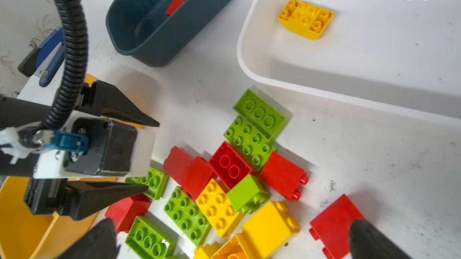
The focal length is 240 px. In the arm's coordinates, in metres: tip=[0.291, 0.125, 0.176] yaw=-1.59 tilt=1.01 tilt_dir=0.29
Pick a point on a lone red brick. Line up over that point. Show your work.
Lone red brick: pixel (334, 226)
Where the gripper would land: (301, 226)
Error right in the picture ≈ 0.029 m
Error up in the picture ≈ 0.000 m
Picture right, in the arm's axes = (cos(yaw), sin(yaw)) = (cos(-1.59), sin(-1.59)) = (-0.019, -1.000)
Picture up, in the arm's axes = (-sin(yaw), cos(yaw)) = (1.000, -0.019)
Move = error right * picture right + error up * picture up = 0.029 * (-0.019, -1.000) + 0.000 * (1.000, -0.019) = (-0.001, -0.029) m
Target = tip + move = (0.291, 0.125) + (-0.001, -0.029) = (0.290, 0.096) m
Length of the move = sqrt((-0.001)^2 + (-0.029)^2) = 0.029 m
Lined up before the move (within 0.02 m)? 0.029 >= 0.02, so no
